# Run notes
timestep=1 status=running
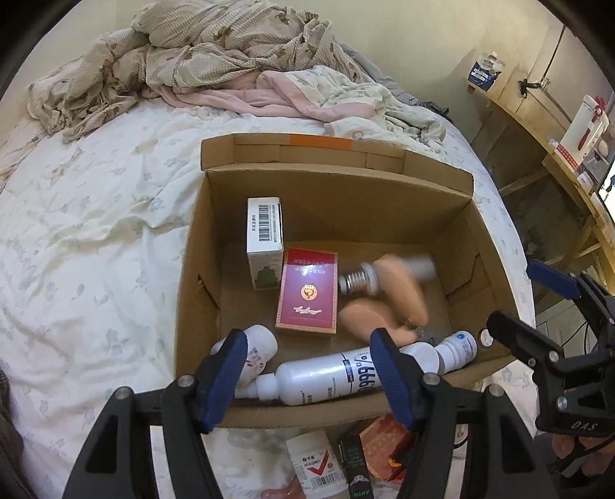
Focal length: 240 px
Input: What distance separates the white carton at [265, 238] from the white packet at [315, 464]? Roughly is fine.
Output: about 17cm
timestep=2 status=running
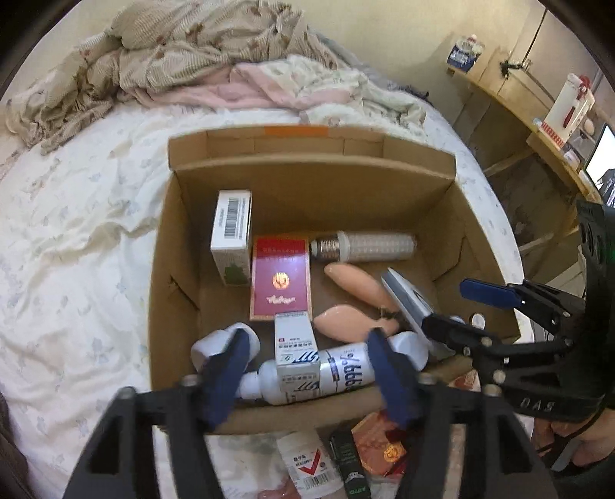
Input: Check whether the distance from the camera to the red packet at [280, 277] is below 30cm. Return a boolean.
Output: true
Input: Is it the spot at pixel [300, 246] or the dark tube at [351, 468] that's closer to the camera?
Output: the dark tube at [351, 468]
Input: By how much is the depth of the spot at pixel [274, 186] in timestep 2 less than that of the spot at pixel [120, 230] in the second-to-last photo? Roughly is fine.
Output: 4cm
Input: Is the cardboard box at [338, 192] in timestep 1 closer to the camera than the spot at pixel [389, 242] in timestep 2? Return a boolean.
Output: true
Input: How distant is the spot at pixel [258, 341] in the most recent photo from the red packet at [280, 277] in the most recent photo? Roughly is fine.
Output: about 6cm
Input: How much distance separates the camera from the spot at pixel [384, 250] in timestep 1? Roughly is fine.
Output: about 27cm
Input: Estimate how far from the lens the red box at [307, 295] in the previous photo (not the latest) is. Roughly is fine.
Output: about 21cm
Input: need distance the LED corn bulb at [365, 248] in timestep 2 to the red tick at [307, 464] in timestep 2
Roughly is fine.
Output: about 20cm
